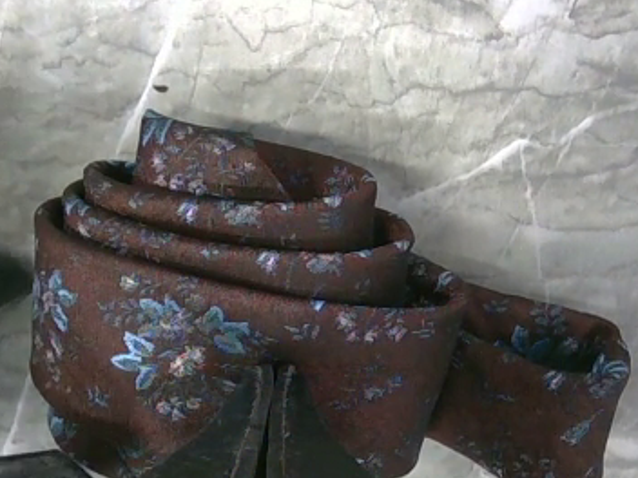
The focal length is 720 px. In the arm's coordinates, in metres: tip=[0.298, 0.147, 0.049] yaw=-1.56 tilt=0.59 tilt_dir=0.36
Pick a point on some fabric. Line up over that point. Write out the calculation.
Fabric: at (220, 254)
Going straight down, the gripper lands at: (315, 321)
Gap right in the picture ≈ -0.008 m
Gap up in the picture ≈ 0.030 m
Picture right, in the arm's axes = (cos(yaw), sin(yaw)) = (cos(-1.56), sin(-1.56)) = (0.011, -1.000)
Picture up, in the arm's axes = (-sin(yaw), cos(yaw)) = (1.000, 0.011)
Move = gap right * picture right + gap up * picture up = -0.008 * (0.011, -1.000) + 0.030 * (1.000, 0.011) = (0.030, 0.008) m
Goal = tip + move = (0.298, 0.147) + (0.030, 0.008) = (0.328, 0.155) m
Distance to move = sqrt(0.030^2 + 0.008^2) = 0.031 m
Lined up to begin with (within 0.02 m)? 0.031 >= 0.02, so no
